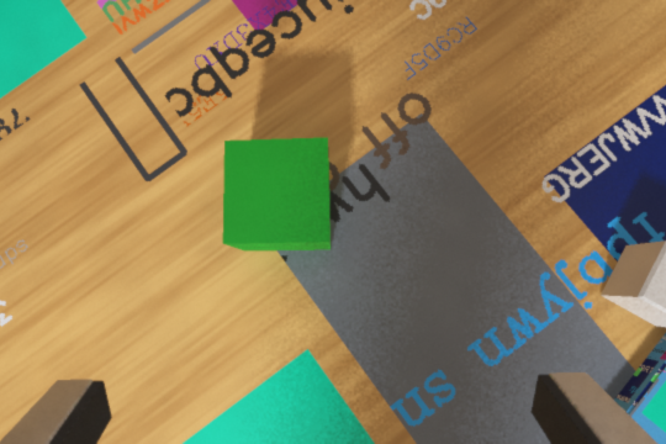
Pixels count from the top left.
[INFO] remaining gripper advance to the cube at column 276, row 194: 0.090 meters.
[INFO] remaining gripper advance to the block at column 660, row 285: 0.080 meters.
[INFO] remaining gripper advance to the spot at column 477, row 74: 0.157 meters.
[INFO] remaining gripper advance to the spot at column 574, row 78: 0.153 meters.
[INFO] remaining gripper advance to the spot at column 0, row 246: 0.126 meters.
[INFO] the cube at column 276, row 194 alignment move from the gripper axis: 0.016 meters to the left / 0.021 meters up.
[INFO] sideways offset of the block at column 660, row 285 from fingertips: 0.141 meters to the right.
[INFO] L/R of the spot at column 477, row 74 w.r.t. gripper: Right.
